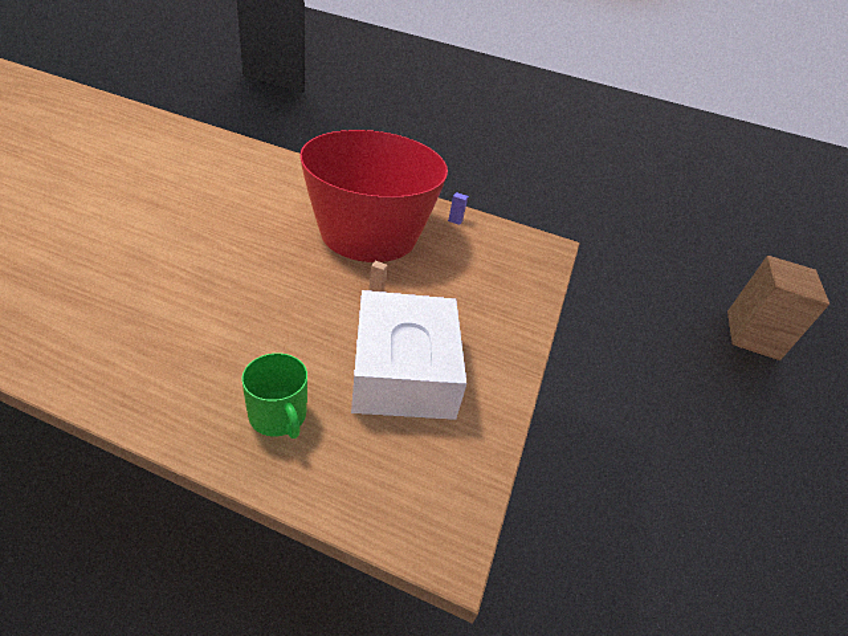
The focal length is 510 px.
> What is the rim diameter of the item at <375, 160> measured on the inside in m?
approx. 0.25 meters
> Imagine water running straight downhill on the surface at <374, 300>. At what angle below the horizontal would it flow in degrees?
approx. 0°
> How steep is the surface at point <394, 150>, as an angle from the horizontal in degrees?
approx. 79°
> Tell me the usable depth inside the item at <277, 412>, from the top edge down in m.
approx. 0.07 meters
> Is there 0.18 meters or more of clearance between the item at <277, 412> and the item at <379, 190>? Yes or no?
yes
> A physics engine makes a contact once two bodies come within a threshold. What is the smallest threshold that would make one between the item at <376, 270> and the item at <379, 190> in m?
approx. 0.05 meters
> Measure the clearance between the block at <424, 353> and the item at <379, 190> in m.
approx. 0.15 meters
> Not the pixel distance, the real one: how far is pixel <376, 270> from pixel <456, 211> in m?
approx. 0.29 meters
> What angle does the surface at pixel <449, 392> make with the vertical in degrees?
approx. 0°
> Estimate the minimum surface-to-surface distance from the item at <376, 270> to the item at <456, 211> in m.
approx. 0.28 meters
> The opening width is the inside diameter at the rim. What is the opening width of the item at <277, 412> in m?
approx. 0.07 meters
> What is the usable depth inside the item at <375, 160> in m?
approx. 0.14 meters
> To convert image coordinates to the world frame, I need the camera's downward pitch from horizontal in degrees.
approx. 41°
